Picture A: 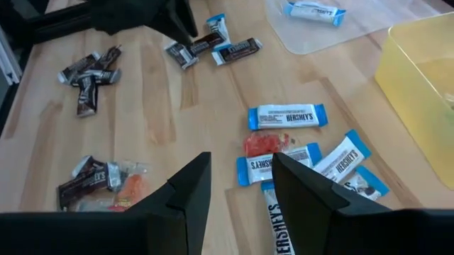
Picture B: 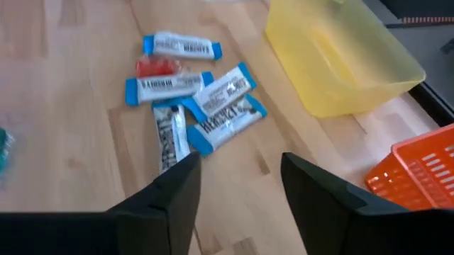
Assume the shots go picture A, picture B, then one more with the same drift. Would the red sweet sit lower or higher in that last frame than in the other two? higher
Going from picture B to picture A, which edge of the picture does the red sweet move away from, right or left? left
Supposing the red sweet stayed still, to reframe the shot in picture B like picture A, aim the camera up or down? up
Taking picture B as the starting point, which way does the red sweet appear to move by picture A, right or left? right
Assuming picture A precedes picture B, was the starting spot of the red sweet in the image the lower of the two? yes
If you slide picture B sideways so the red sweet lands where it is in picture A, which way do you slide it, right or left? right
